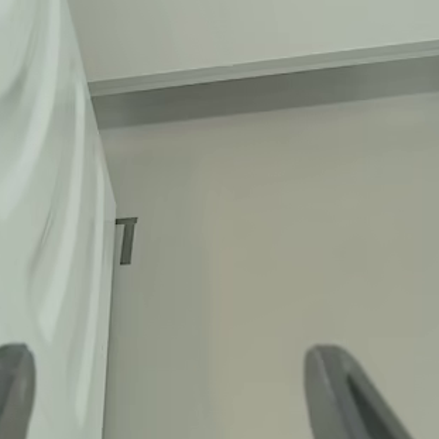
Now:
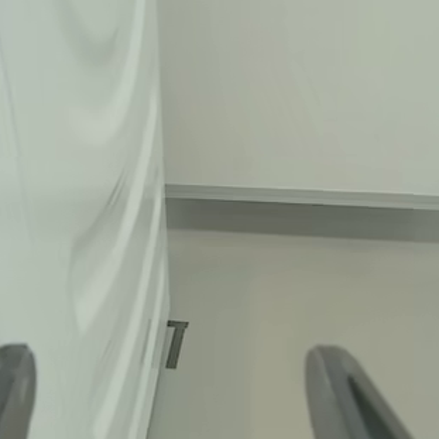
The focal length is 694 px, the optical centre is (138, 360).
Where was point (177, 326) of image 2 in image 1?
[126, 223]
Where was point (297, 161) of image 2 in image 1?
[218, 33]
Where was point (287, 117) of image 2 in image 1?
out of view
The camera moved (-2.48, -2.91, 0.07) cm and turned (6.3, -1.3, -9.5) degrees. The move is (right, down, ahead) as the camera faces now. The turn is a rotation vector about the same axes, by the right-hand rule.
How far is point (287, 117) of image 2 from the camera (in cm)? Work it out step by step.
In image 1: out of view, so can't triangulate
Depth by eye ≈ 80.4 cm
